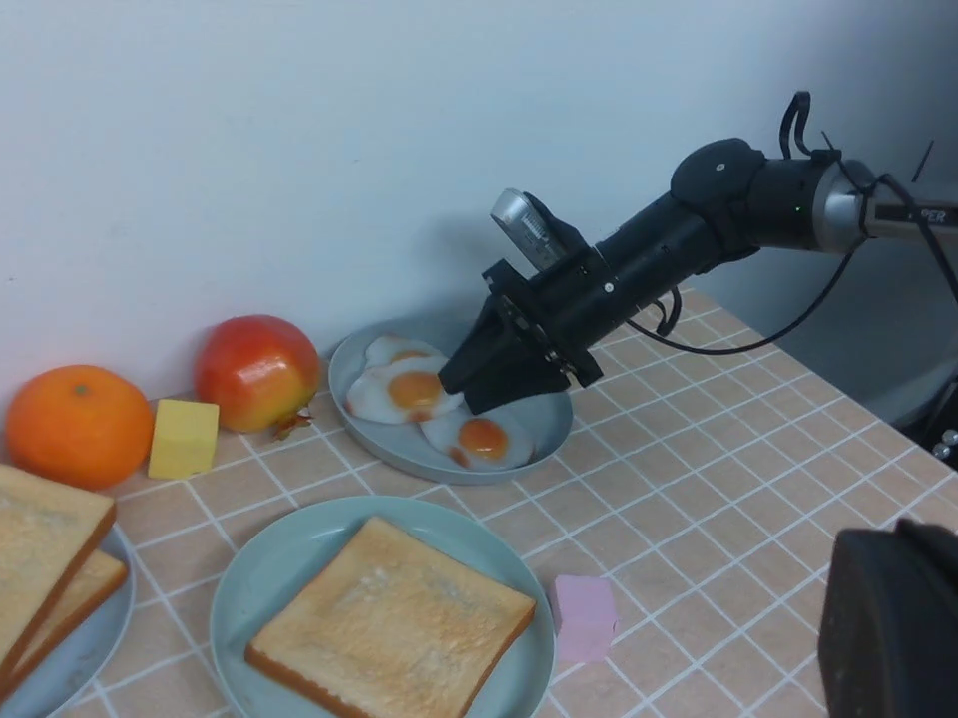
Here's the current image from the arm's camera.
Input: From where this photo was taken, how far away is the pink cube? A rough figure will do.
Output: 21 inches.
Input: how wide is the pink cube, more than 2 inches? True or false?
Output: False.
